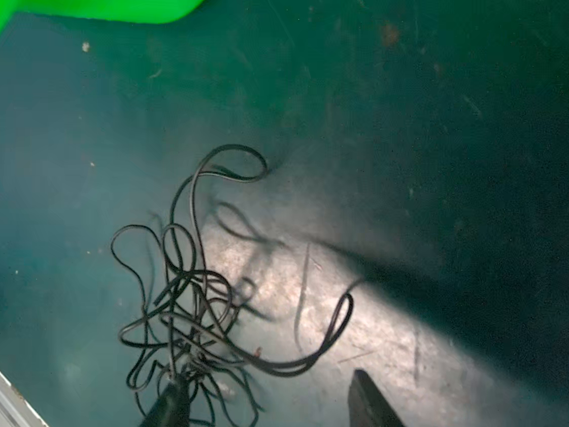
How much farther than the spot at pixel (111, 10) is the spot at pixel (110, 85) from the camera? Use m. 0.067
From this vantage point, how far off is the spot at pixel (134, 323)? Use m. 0.194
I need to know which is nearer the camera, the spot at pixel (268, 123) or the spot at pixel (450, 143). spot at pixel (450, 143)
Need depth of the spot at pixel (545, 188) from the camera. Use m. 0.109
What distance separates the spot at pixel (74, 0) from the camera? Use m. 0.100
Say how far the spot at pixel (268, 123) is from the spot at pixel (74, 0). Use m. 0.078
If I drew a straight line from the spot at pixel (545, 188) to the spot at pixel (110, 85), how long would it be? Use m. 0.200
